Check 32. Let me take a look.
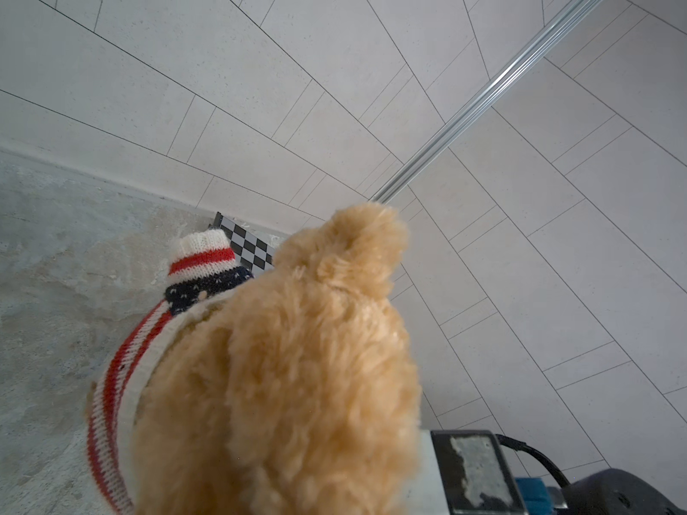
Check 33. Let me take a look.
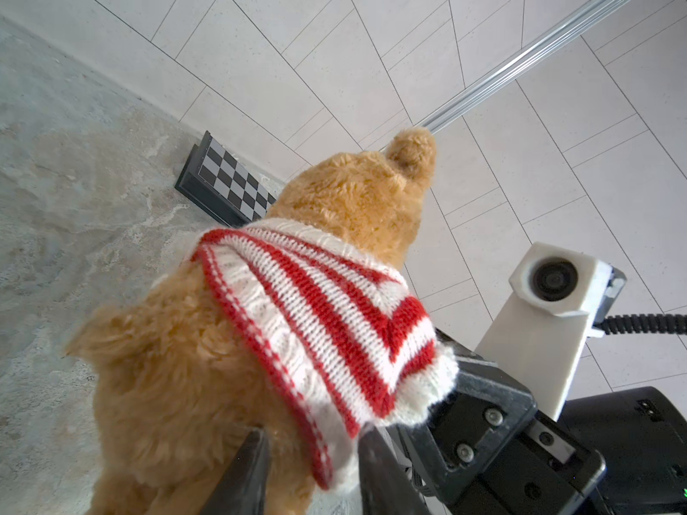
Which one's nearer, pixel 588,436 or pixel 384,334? Pixel 384,334 sits closer.
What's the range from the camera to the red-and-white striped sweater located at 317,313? Around 9.0 cm.
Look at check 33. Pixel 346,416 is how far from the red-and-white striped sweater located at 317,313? Approximately 3.0 cm.
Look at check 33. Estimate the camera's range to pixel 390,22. The camera is 54.1 cm from pixel 390,22.
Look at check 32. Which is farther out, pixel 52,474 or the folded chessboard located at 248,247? The folded chessboard located at 248,247, by depth.
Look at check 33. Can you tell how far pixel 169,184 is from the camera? 41.9 cm, roughly.
